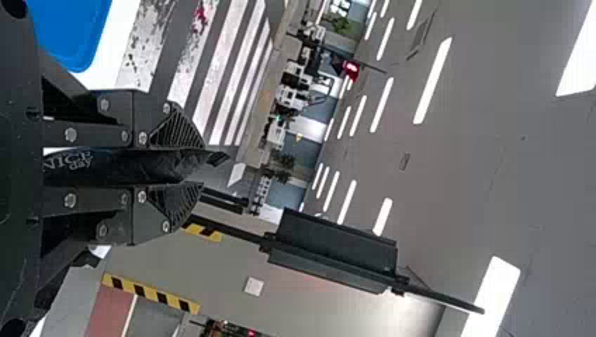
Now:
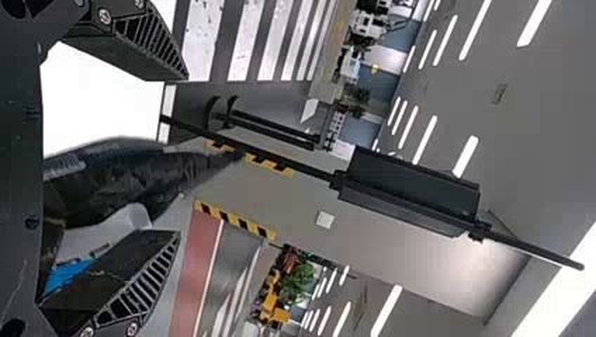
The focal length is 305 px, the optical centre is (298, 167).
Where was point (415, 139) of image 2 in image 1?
[338, 202]
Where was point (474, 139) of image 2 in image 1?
[388, 201]
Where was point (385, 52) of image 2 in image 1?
[308, 123]
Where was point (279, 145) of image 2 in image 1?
[206, 208]
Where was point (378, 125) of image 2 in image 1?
[304, 189]
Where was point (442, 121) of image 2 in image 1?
[360, 185]
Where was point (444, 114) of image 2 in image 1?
[362, 178]
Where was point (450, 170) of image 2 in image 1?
[371, 229]
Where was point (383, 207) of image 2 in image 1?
[312, 267]
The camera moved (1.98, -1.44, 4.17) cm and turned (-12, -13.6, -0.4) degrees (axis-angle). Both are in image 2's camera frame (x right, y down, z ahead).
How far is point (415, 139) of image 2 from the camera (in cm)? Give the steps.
In image 1: (338, 202)
Lens distortion: small
With the camera's turn undone = (338, 202) rotated by (12, 13.6, 0.4) degrees = (416, 138)
Disparity in x = 416 − 415 = 1 px, too small to triangulate
Depth by eye ≈ 681.4 cm
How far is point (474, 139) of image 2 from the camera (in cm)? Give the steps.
In image 1: (388, 201)
Lens distortion: small
With the camera's turn undone = (388, 201) rotated by (12, 13.6, 0.4) degrees = (474, 138)
Disparity in y = 138 − 139 = -1 px, too small to triangulate
Depth by eye ≈ 392.6 cm
